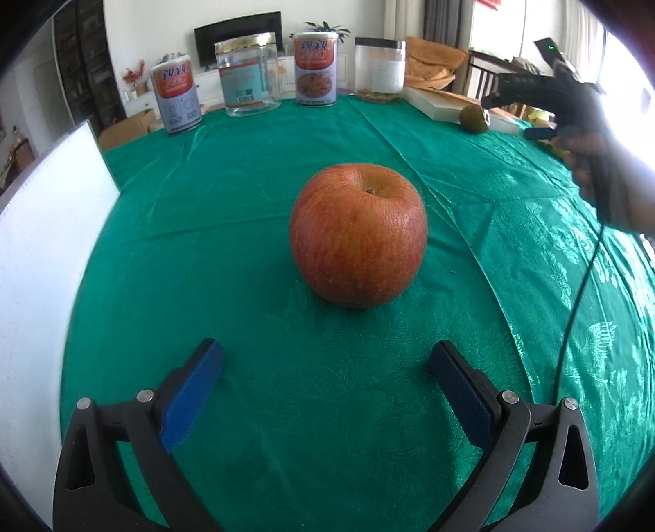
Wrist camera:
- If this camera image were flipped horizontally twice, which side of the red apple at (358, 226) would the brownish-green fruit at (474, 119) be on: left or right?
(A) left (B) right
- (B)
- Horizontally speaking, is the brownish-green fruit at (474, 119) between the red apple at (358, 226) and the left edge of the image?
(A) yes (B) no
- (B)
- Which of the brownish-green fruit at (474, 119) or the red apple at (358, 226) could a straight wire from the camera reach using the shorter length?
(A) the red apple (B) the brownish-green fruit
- (A)
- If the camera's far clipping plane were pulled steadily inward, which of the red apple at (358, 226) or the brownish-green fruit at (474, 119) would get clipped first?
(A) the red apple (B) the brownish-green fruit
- (B)
